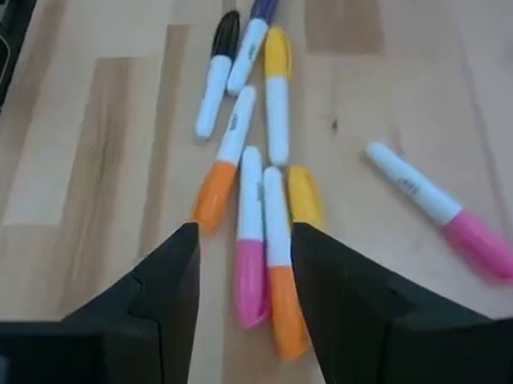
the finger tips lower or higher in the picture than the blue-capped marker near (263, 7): lower
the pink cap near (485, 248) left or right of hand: right
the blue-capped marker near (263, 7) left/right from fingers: 2.4 centimeters to the right
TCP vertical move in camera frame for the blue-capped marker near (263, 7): up
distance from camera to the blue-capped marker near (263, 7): 24.1 centimeters
